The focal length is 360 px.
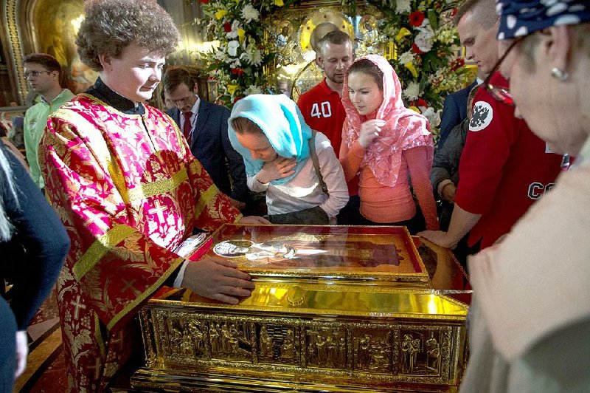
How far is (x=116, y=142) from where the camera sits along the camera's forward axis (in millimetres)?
1692

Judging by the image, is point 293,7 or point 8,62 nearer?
point 293,7

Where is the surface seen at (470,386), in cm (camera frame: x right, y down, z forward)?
(37, 40, 74)

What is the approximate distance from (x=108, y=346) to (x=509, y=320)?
64.7 inches

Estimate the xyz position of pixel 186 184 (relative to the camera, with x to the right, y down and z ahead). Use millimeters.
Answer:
(-634, -71, 2086)

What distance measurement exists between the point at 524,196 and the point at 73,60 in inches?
458

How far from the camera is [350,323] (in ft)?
4.28

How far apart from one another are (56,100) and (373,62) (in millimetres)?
3644

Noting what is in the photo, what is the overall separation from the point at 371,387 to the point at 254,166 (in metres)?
1.42

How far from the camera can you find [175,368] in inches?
58.4

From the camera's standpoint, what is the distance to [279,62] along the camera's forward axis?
15.0 feet

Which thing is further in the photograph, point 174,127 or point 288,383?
point 174,127

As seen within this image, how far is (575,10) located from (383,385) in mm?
1290

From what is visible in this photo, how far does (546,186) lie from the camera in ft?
5.45

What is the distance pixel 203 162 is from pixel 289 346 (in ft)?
8.54

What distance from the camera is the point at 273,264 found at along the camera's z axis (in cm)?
156

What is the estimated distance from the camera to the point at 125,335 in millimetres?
1622

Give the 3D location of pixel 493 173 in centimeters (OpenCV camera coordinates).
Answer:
(89, -10, 159)

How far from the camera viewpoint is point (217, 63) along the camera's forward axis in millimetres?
4492

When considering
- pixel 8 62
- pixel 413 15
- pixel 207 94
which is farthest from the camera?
pixel 8 62

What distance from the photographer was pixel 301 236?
6.15 ft

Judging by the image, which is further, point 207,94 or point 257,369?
point 207,94

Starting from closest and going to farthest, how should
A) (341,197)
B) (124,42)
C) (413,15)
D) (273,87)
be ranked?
(124,42) < (341,197) < (413,15) < (273,87)
